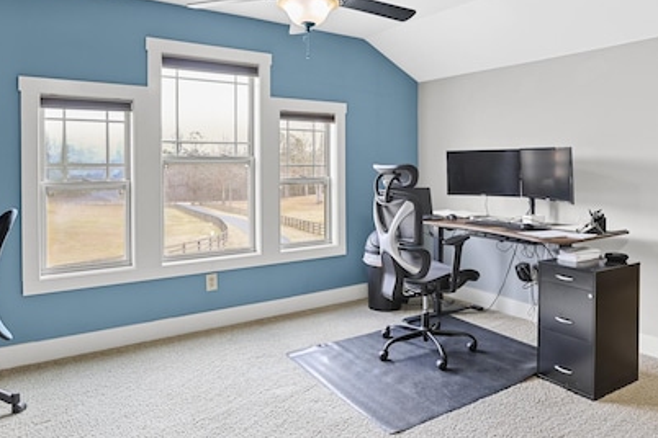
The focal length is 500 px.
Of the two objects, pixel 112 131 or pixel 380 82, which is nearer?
pixel 112 131

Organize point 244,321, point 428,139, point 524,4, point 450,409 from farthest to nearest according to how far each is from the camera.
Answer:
point 428,139 > point 244,321 > point 524,4 > point 450,409

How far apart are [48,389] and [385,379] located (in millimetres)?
2050

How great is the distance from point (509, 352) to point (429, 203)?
1852mm

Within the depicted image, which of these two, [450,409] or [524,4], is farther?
[524,4]

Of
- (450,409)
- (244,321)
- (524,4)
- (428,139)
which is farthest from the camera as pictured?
(428,139)

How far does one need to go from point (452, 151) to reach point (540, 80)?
106cm

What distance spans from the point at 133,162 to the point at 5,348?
1.47 m

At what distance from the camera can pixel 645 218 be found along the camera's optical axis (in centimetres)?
347

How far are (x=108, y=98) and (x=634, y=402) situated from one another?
3986 millimetres

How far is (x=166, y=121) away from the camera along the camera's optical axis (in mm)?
4127

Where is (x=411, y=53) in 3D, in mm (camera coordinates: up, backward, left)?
(1659, -4841, -829)

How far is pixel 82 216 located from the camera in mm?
3900

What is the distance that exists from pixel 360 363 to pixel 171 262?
1.73 m

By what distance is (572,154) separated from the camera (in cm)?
378

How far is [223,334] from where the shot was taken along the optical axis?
4.20m

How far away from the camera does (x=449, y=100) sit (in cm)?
501

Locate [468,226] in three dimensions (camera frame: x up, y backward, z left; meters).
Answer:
(-0.05, -3.98, -1.13)

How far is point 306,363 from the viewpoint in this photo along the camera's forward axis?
11.8 ft

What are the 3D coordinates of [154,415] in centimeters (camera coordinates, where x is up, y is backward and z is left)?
(-106, -295, 94)

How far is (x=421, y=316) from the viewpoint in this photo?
418 centimetres

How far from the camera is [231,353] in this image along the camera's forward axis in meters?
3.79

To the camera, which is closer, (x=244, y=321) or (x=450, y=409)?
(x=450, y=409)
